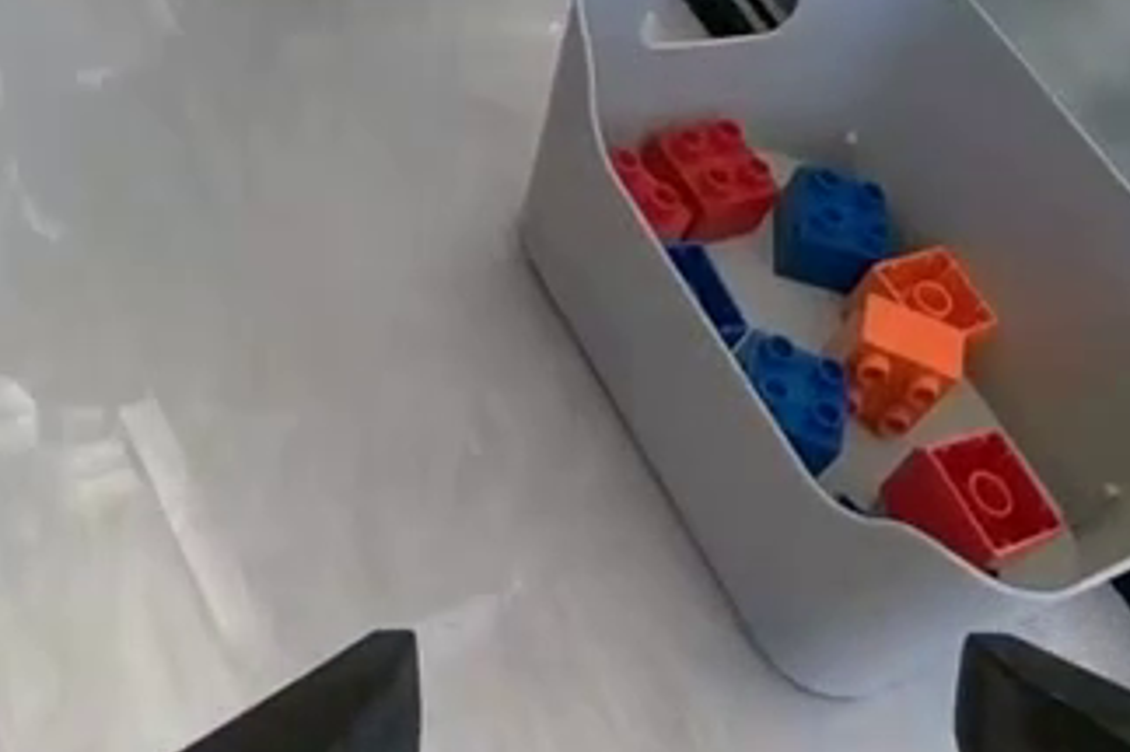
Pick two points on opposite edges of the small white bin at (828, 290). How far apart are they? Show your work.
Actual size ≈ 15.3 cm
Endpoints: (623, 411), (1085, 141)
Apparent size = √((1085 − 623)² + (411 − 141)²) = 535 px
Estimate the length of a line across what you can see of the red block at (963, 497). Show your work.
Actual size ≈ 3.4 cm
Endpoints: (930, 448), (1004, 559)
Apparent size = √((1004 − 930)² + (559 − 448)²) = 133 px
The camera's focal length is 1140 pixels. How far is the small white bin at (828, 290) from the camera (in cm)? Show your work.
Distance = focal length × actual size / apparent size = 1140 × 15.3 / 535 = 32.6 cm
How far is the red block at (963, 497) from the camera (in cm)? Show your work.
Distance = focal length × actual size / apparent size = 1140 × 3.4 / 133 = 29.1 cm
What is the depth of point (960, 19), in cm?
34.0
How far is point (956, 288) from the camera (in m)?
0.360
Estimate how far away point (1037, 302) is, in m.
0.344
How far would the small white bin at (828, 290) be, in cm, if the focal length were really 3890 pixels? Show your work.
Distance = focal length × actual size / apparent size = 3890 × 15.3 / 535 = 111.2 cm
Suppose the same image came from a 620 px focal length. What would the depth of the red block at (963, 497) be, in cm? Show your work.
Distance = focal length × actual size / apparent size = 620 × 3.4 / 133 = 15.8 cm
